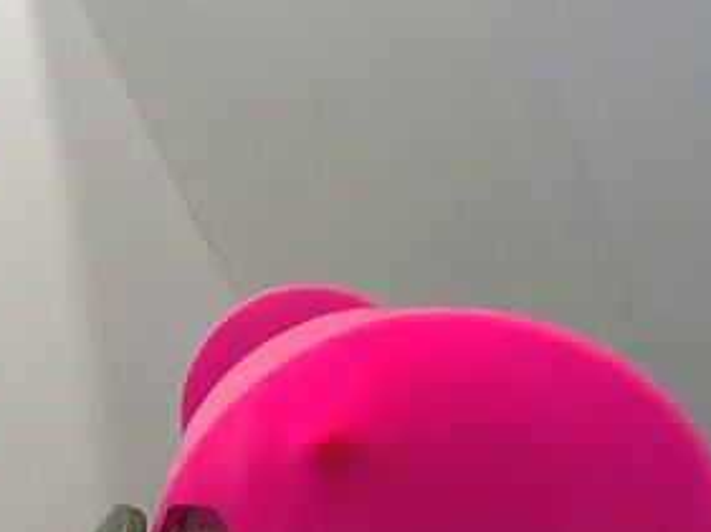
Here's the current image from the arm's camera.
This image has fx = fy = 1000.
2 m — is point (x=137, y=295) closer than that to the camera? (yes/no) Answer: Yes
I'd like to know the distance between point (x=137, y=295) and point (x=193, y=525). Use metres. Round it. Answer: About 0.89 m
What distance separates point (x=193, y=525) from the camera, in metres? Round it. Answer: About 0.12 m
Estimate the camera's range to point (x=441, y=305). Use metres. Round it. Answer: About 0.93 m
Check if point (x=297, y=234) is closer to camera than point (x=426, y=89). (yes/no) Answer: No
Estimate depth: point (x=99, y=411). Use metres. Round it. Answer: About 0.93 m
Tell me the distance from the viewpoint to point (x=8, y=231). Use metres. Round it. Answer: About 0.91 m
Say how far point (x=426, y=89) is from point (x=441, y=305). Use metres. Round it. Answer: About 0.19 m
